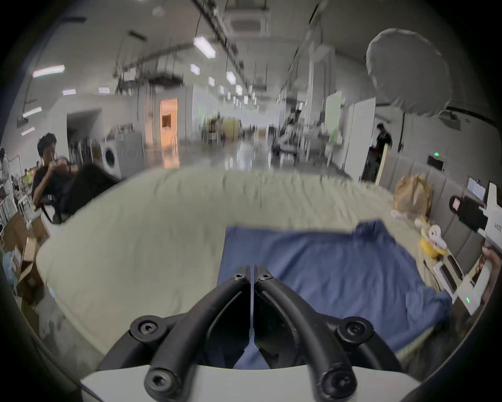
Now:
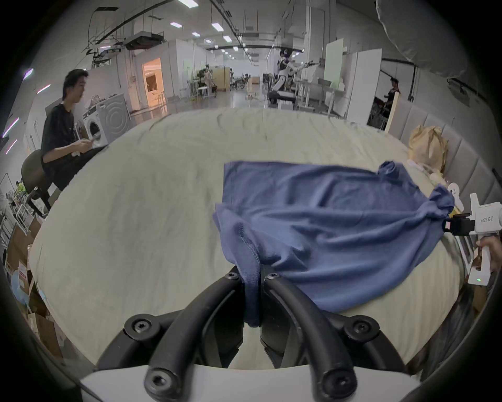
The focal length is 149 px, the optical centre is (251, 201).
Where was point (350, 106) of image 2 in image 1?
[347, 157]
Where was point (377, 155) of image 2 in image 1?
[357, 215]
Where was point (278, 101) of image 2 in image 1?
[281, 155]
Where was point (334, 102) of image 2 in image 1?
[333, 153]
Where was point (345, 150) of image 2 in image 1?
[327, 213]
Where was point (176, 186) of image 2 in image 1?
[189, 240]
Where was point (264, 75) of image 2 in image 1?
[270, 128]
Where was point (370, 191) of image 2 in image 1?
[340, 251]
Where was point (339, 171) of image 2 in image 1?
[315, 235]
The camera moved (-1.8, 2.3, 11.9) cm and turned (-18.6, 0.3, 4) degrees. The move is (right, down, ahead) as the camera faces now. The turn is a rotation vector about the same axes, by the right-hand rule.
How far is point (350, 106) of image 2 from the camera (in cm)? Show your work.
In image 1: (347, 157)
Lens distortion: too large to triangulate
Depth ≈ 238.7 cm
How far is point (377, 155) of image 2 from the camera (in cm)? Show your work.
In image 1: (357, 215)
Lens distortion: too large to triangulate
Depth ≈ 43.8 cm
